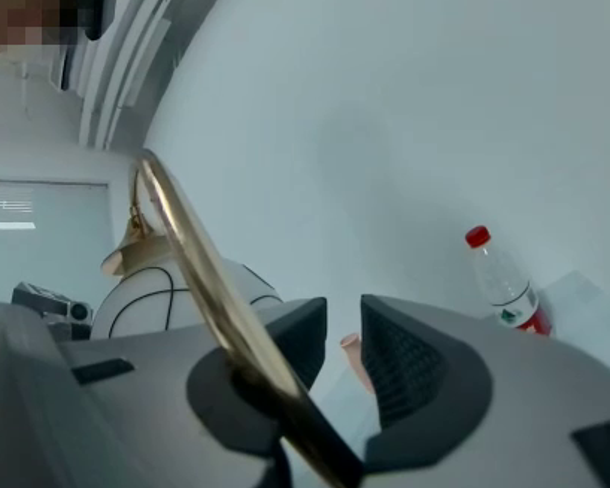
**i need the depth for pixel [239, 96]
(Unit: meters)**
approximately 0.756 meters

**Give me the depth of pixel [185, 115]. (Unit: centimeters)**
approximately 106.4 centimeters

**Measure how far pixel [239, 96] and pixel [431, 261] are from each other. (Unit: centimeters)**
approximately 87.5 centimeters

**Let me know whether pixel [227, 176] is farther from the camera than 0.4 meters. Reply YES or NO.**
YES

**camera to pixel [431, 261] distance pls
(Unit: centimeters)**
approximately 44.6 centimeters

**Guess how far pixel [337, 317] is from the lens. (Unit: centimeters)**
approximately 63.6 centimeters

